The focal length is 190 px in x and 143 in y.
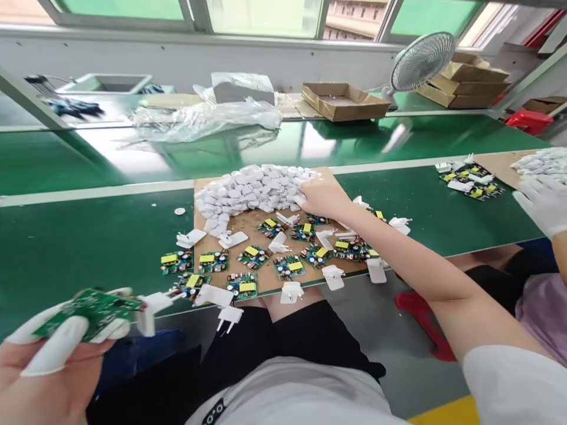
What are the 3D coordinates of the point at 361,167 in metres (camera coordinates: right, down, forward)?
(0.237, -0.182, 0.555)

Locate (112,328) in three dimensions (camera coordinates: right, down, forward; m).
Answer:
(-0.158, 0.142, 0.175)

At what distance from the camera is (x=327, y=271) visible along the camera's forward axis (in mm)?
324

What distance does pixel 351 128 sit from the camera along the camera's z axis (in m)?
0.847

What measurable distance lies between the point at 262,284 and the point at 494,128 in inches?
63.41

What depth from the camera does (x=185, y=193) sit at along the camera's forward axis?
47.6 centimetres

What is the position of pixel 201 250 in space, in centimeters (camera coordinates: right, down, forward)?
(-16.0, 10.0, 36.8)

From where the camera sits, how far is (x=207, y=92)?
34.98 inches

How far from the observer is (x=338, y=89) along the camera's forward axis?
93.6 cm

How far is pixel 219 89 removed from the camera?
727 millimetres

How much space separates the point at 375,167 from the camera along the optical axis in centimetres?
55.8

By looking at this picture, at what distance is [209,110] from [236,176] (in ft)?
1.772

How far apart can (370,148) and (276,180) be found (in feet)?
3.363

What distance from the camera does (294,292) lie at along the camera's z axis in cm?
30.0

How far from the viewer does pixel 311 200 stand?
0.314 metres

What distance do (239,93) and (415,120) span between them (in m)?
1.079

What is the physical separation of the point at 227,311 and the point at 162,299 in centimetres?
11.6

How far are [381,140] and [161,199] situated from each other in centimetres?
113.1
